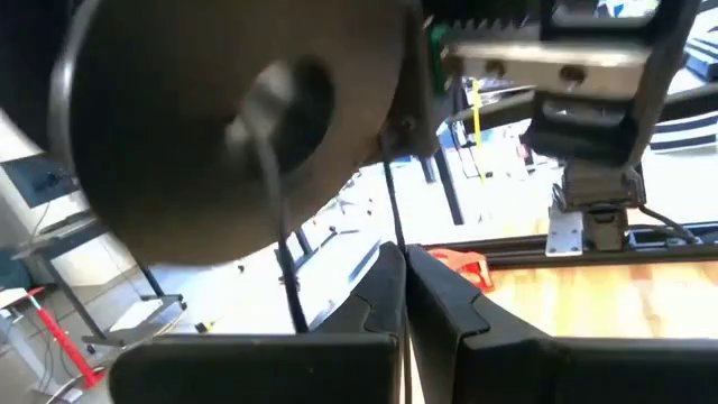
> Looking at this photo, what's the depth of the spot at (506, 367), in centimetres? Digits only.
4.2
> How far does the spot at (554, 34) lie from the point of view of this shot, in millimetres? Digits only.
103
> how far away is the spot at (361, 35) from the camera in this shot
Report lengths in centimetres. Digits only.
9.9
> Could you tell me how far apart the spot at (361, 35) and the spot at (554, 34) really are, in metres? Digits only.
0.056
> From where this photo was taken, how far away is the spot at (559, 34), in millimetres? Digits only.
103
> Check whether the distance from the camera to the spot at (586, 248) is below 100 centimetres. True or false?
True.
